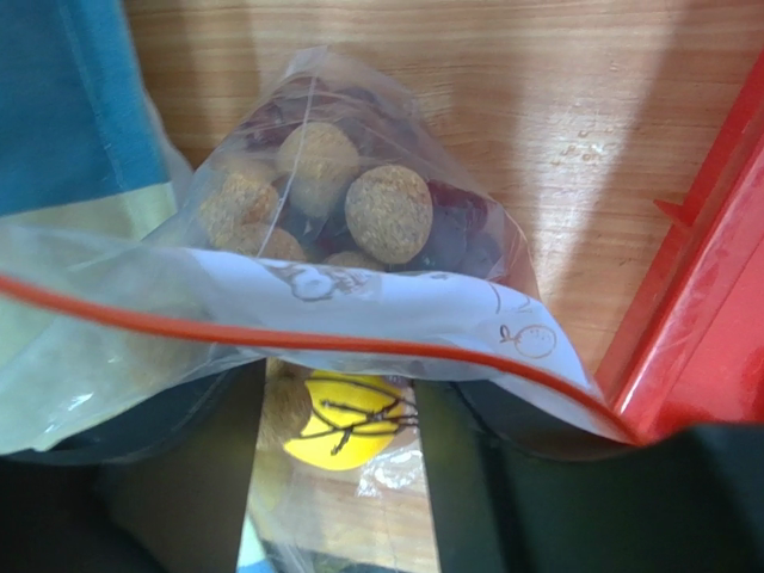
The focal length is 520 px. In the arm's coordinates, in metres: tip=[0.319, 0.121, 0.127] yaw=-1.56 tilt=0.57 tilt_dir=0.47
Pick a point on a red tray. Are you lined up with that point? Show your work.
Red tray: at (735, 333)
Going straight down, the gripper lands at: (404, 236)
Error right in the image ≈ 0.149 m
Error up in the image ≈ -0.033 m
Image right, in the arm's axes = (cos(yaw), sin(yaw)) = (cos(-1.56), sin(-1.56)) = (0.011, -1.000)
Image up, in the arm's axes = (-sin(yaw), cos(yaw)) = (1.000, 0.011)
Move = error right * image right + error up * image up = 0.149 * (0.011, -1.000) + (-0.033) * (1.000, 0.011) = (-0.031, -0.149) m
Goal = tip + move = (0.319, 0.121) + (-0.031, -0.149) = (0.288, -0.028) m
Distance to move = sqrt((-0.031)^2 + (-0.149)^2) = 0.152 m
Lined up (within 0.02 m)? 0.152 >= 0.02, so no
